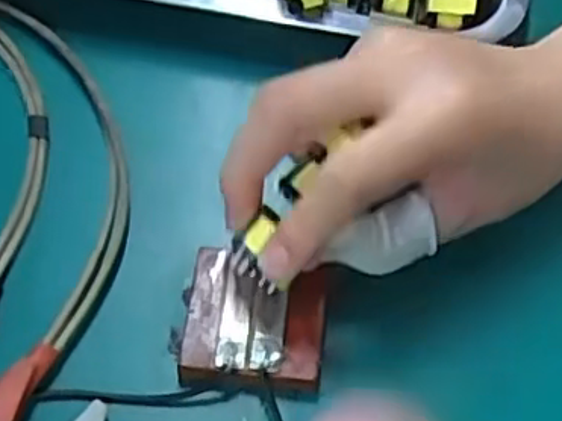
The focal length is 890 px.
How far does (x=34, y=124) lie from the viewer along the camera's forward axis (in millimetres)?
358

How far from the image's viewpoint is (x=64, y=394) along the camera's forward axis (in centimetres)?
30.0

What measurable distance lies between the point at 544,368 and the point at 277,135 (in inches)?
5.08

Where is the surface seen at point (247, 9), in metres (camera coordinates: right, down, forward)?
(-0.014, -0.082, 0.376)

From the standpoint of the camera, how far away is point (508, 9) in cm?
38.0

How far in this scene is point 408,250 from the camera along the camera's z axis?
31.5cm

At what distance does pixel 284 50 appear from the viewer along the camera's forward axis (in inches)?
14.91

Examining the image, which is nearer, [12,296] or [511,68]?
[511,68]

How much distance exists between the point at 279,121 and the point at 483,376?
11.7cm

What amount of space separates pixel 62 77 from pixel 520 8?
0.194 metres

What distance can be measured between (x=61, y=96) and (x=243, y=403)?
0.163 m

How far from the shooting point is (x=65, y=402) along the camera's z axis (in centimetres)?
29.9

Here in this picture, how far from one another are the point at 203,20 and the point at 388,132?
0.137 metres

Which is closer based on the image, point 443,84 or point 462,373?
point 443,84

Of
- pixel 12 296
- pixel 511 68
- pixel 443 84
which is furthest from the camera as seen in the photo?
pixel 12 296

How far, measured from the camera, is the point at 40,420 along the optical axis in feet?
0.968

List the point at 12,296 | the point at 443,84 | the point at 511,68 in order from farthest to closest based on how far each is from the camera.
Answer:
the point at 12,296, the point at 511,68, the point at 443,84

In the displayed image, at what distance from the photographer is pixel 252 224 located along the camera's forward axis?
11.88 inches

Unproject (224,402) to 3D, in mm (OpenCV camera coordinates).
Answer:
(-19, 66, 300)

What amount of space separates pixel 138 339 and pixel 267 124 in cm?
9.1

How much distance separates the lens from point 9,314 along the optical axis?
0.368 meters

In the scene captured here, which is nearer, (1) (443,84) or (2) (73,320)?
(1) (443,84)

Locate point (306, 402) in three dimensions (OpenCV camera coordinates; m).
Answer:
(0.009, 0.066, 0.303)
